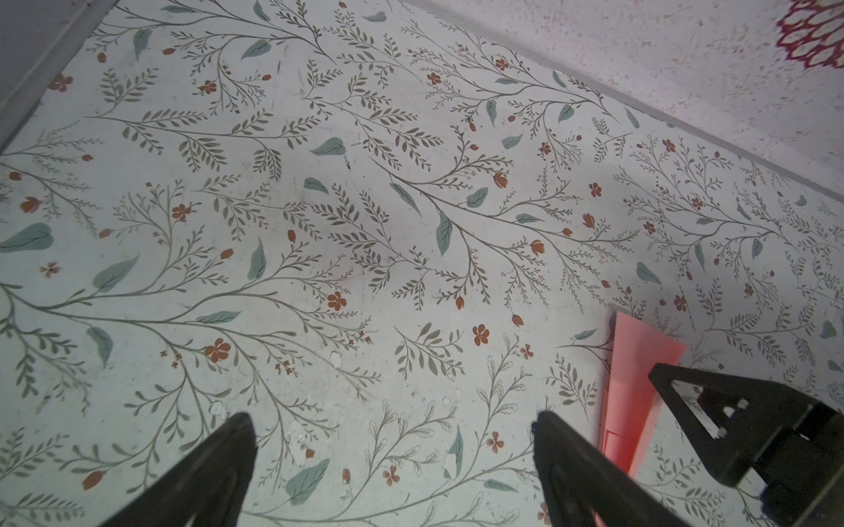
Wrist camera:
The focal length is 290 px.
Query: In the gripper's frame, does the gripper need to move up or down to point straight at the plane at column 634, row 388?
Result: down
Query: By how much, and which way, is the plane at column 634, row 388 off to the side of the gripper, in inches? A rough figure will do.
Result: 9 inches to the right
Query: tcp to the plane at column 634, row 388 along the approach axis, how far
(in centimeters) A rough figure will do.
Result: about 13 centimeters
